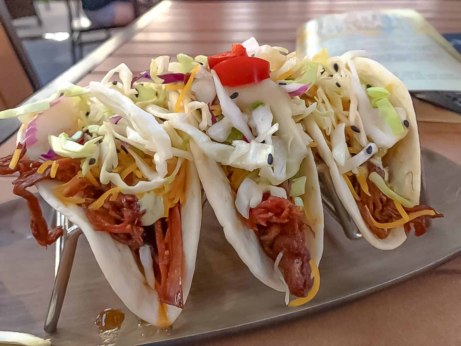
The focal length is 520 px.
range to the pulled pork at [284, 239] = 8.6 inches
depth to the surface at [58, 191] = 8.3 inches
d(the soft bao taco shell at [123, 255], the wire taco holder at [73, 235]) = 1.0 inches
